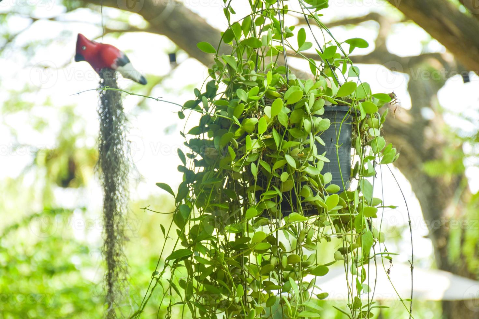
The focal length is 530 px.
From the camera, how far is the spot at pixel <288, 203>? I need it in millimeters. About 653 millimeters
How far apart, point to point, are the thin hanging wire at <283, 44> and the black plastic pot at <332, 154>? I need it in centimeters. About 14.9 centimeters
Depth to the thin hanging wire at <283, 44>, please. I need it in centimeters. About 65.3 centimeters
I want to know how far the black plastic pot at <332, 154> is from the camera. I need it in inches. About 25.6 inches
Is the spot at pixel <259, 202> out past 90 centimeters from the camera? No
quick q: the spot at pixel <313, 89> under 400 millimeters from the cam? No
